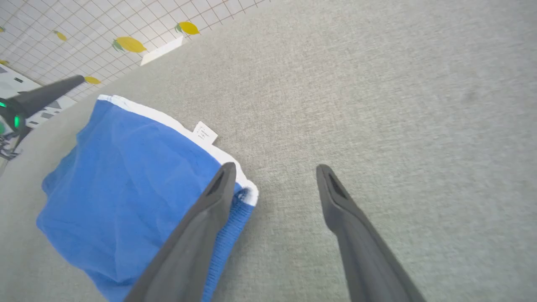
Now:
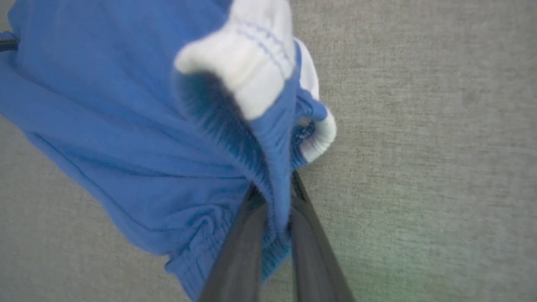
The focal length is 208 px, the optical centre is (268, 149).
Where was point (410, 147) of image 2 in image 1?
[292, 207]
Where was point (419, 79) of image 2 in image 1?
[291, 168]
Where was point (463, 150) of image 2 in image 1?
[319, 203]
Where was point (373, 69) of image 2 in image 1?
[268, 167]
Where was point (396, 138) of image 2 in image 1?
[284, 204]
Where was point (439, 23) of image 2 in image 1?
[297, 136]
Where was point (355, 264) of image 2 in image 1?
[277, 290]
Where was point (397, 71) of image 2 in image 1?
[279, 166]
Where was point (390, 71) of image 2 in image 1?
[276, 167]
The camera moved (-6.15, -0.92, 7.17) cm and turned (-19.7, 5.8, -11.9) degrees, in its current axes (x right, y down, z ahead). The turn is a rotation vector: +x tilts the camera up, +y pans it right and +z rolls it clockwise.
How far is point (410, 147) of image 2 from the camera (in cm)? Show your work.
Match in image 1: (292, 207)
Lens distortion: small
With the camera's turn undone = (292, 207) rotated by (19.7, -5.8, 11.9) degrees = (266, 136)
Shift in x = 266 - 410 = -144 px
Pixels from centre = 266 - 268 = -2 px
Depth = (focal length * move right - pixels from centre * move ahead) / shift = (208 * (-6.15) - (-2) * 7.17) / (-144) = (-1279.2 - (-14.34)) / (-144) = -1264.86 / (-144) = 8.8 cm
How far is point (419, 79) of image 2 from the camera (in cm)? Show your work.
Match in image 1: (291, 168)
Lens distortion: small
With the camera's turn undone = (291, 168) rotated by (19.7, -5.8, 11.9) degrees = (273, 98)
Shift in x = 273 - 419 = -146 px
Pixels from centre = 273 - 268 = 5 px
Depth = (focal length * move right - pixels from centre * move ahead) / shift = (208 * (-6.15) - 5 * 7.17) / (-146) = (-1279.2 - 35.85) / (-146) = -1315.05 / (-146) = 9.0 cm
